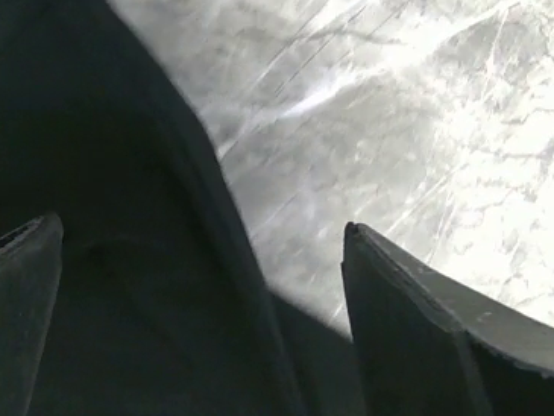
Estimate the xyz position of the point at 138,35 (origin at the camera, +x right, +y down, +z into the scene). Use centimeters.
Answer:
(-3.7, -4.6, 15.4)

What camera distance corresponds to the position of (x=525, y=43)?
0.20 meters

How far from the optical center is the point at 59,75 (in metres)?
0.15

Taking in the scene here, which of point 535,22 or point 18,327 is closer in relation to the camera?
point 18,327

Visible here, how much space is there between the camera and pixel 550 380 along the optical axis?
0.06 meters

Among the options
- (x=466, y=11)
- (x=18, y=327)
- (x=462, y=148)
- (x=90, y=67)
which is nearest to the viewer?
(x=18, y=327)

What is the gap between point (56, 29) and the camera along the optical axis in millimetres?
143

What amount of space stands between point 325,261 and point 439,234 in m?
0.04

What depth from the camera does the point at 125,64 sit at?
15.3 cm

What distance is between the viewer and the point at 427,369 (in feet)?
0.29

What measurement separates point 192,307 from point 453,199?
99mm

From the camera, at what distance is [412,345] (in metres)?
0.10

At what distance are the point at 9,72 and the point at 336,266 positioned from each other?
4.83 inches

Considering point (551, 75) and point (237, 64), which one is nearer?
point (237, 64)

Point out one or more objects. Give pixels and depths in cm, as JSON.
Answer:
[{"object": "black cloth", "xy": [44, 189], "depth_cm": 15.8}]

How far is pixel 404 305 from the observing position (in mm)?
101

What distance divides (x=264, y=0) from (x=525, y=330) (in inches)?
4.46

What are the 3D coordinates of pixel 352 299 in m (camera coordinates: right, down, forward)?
(0.017, 0.021, 0.140)
